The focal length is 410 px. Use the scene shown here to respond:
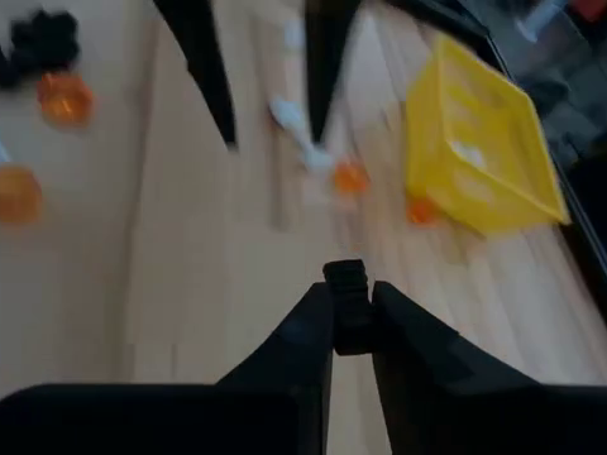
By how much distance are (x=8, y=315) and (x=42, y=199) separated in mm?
52

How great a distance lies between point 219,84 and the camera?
143mm

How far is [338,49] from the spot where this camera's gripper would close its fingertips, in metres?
0.085

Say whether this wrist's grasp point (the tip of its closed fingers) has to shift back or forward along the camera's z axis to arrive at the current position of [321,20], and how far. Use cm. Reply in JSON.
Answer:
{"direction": "forward", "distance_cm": 2.6}

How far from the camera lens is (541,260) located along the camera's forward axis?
0.353 m

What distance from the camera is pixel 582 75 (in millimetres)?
3647

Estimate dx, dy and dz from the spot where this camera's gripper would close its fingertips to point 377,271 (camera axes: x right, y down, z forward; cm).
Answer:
(3.3, 0.8, 14.3)

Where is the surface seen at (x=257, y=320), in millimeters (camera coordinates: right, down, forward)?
(-22, 45, 197)

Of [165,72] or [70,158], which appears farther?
[165,72]

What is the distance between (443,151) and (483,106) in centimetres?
15.5

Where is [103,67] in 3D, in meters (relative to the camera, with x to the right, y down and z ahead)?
(-0.111, -0.089, 0.228)

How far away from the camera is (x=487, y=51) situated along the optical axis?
1.688 ft

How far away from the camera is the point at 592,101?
11.279 feet

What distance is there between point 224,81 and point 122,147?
0.091m

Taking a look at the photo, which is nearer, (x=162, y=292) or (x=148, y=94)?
(x=162, y=292)

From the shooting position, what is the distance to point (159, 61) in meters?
0.252

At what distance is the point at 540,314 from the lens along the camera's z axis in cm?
31.4

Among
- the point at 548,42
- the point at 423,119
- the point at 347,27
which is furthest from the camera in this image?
the point at 548,42

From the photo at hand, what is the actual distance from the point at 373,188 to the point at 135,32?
18.3 centimetres

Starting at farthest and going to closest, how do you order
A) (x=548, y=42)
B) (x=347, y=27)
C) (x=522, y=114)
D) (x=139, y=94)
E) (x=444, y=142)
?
(x=548, y=42) > (x=522, y=114) > (x=444, y=142) > (x=139, y=94) > (x=347, y=27)

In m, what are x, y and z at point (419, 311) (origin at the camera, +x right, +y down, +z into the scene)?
(0.024, 0.018, 0.086)

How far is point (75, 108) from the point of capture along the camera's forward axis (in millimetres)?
200

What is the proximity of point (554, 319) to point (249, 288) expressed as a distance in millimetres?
256

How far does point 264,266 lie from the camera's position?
21.4 cm

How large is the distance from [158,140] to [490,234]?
25.1 cm

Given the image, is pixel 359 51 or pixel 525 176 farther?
pixel 359 51

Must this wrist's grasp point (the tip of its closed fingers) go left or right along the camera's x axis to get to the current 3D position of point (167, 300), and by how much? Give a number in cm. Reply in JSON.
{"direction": "left", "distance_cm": 7.2}
